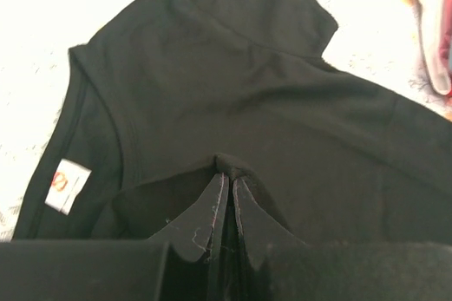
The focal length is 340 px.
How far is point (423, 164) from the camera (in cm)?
40.6
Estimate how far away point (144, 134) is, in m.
0.272
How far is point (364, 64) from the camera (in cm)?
41.2
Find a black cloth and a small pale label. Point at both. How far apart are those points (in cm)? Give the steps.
Black cloth: pixel (208, 68), depth: about 31.5 cm
Small pale label: pixel (69, 178), depth: about 23.6 cm
Difference in the image plane: about 13.0 cm
Depth difference = 31.5 - 23.6 = 7.9 cm
Total distance = sqrt(difference in the image plane^2 + depth difference^2) = sqrt(13.0^2 + 7.9^2) = 15.2 cm
